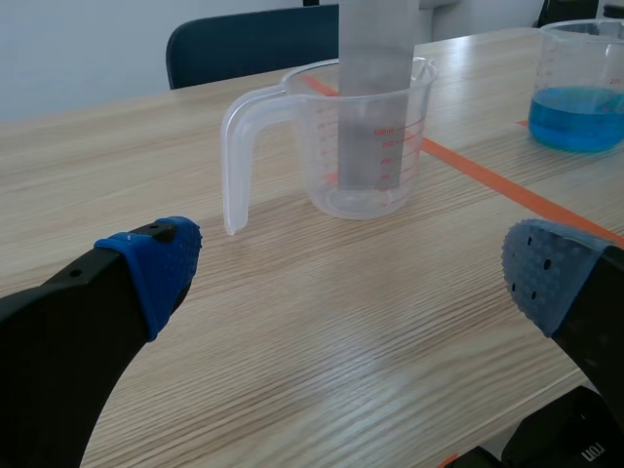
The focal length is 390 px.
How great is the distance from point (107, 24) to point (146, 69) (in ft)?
0.56

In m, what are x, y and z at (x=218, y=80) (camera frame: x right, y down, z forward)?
(-0.168, -0.280, 0.664)

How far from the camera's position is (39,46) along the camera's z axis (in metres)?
1.07

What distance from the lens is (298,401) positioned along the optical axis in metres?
0.16

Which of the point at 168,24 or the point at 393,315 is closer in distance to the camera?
the point at 393,315

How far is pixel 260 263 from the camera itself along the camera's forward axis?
233 mm

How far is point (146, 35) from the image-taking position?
1251 mm

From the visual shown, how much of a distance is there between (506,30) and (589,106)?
24.62 inches

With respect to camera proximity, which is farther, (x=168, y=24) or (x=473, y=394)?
(x=168, y=24)

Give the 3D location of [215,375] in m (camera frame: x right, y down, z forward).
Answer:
(-0.045, 0.061, 0.172)

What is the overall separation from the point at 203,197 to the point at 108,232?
0.07m

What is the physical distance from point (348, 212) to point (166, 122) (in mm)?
313

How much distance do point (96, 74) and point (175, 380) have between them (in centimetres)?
134.7

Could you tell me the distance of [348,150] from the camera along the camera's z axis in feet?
0.72

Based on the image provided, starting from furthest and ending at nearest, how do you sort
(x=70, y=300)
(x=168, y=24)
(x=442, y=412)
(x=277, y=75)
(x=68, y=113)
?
(x=168, y=24) → (x=277, y=75) → (x=68, y=113) → (x=442, y=412) → (x=70, y=300)

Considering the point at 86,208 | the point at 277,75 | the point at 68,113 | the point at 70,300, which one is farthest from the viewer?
the point at 277,75

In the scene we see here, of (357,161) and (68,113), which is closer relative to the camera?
(357,161)

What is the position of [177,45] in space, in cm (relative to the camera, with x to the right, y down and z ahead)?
(-23.2, -33.1, 64.2)

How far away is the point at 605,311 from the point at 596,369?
0.01m

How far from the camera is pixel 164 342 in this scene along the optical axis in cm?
18.9

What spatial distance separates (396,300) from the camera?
7.92 inches

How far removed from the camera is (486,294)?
0.655 feet

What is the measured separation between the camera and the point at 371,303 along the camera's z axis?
0.658ft
